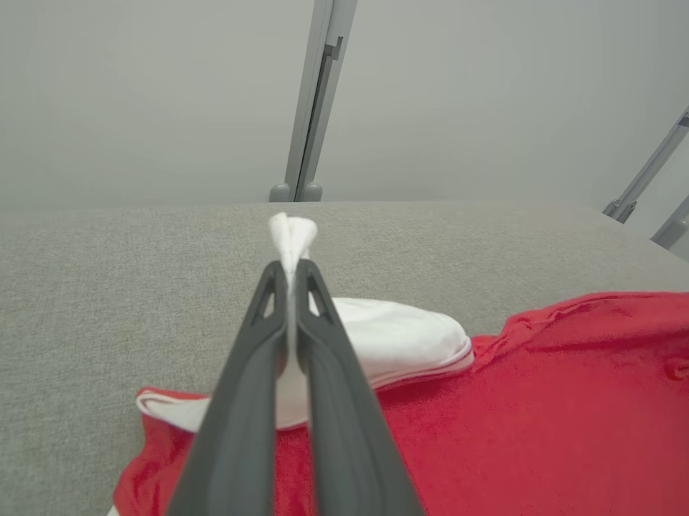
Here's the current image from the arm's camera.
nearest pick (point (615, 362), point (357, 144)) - Point (615, 362)
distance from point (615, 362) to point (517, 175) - 73.2 centimeters
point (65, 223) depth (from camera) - 27.0 centimeters
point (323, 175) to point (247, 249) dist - 43.8 centimeters
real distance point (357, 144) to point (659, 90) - 79.2 centimeters
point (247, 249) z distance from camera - 29.0 centimeters
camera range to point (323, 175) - 69.7 centimeters
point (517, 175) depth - 91.0 centimeters
